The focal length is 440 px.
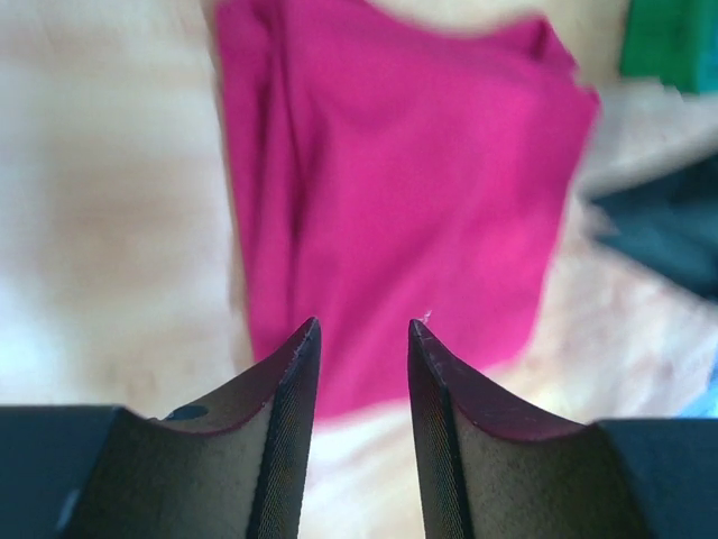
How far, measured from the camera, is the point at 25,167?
0.535 ft

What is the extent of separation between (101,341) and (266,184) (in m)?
0.10

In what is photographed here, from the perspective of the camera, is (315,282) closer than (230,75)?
No

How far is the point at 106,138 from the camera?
6.85 inches

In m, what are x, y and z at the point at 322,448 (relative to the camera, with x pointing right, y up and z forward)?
(-0.029, -0.118, 0.292)

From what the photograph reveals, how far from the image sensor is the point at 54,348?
0.616 feet

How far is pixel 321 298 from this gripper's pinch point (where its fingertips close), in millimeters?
84

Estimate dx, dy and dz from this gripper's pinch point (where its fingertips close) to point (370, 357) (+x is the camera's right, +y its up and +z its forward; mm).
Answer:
(3, -26, 92)

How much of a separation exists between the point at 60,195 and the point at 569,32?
1.035 feet

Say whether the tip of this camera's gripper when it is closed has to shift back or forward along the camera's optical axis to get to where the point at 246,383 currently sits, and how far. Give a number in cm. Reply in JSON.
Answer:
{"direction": "back", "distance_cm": 5.8}

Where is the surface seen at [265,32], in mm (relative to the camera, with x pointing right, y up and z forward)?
(-42, 101, 182)

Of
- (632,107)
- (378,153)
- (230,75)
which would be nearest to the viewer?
(230,75)

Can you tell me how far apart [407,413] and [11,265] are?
257 mm

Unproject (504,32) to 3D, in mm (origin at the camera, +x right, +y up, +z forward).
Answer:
(83, 145, 261)

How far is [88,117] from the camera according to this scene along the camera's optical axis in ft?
0.55

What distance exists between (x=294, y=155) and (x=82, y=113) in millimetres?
84

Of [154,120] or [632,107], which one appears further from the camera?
[632,107]

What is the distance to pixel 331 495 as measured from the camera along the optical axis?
31.1 centimetres

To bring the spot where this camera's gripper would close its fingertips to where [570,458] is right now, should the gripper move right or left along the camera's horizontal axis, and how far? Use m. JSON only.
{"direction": "right", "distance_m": 0.019}

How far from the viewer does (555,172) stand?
28.7cm

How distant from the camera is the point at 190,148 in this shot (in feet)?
0.63

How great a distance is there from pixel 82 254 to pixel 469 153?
19.3cm

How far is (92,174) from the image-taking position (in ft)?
0.57

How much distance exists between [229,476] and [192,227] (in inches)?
6.72

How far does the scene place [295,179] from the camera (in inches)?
8.03

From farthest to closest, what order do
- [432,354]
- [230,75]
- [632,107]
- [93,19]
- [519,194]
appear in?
[632,107], [519,194], [230,75], [93,19], [432,354]

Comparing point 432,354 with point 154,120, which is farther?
point 154,120
